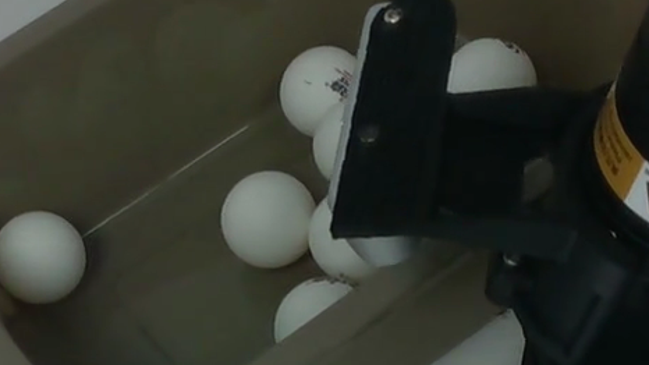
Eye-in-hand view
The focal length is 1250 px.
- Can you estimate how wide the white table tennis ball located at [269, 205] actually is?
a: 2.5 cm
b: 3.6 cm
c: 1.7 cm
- b
